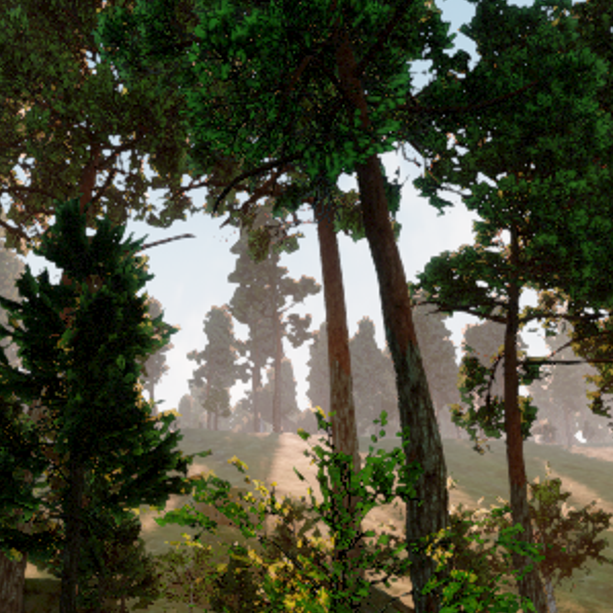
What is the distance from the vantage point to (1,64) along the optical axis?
104 feet

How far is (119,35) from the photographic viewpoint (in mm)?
20356

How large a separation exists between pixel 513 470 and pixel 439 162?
11.3 m

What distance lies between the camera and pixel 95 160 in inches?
1463

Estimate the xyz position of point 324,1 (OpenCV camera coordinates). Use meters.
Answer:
(0.20, -6.85, 16.37)

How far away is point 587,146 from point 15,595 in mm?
26314

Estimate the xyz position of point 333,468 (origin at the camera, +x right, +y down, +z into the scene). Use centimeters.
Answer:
(30, 227, 896)

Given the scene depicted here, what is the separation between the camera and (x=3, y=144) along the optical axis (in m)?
39.0

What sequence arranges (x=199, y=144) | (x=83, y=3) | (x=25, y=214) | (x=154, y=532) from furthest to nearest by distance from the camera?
(x=154, y=532) > (x=25, y=214) > (x=83, y=3) > (x=199, y=144)

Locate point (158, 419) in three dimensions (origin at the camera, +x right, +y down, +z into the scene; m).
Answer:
(-2.90, 2.20, 12.16)

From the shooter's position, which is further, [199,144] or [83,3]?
[83,3]

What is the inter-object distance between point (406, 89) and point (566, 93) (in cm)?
891

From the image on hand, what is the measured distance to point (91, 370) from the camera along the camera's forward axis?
1235cm

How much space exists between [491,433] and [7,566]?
20.0 meters

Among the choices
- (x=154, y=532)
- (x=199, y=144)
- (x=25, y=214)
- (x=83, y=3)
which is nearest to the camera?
(x=199, y=144)

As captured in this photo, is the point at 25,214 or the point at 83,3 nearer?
the point at 83,3

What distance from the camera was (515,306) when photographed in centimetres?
2294

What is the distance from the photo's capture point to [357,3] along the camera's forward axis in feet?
59.4

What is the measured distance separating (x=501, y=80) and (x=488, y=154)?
2252 mm

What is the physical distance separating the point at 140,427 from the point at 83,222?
6.24 m

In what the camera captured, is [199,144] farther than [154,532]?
No

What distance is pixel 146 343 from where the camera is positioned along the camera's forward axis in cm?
1385

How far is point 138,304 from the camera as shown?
45.6 ft
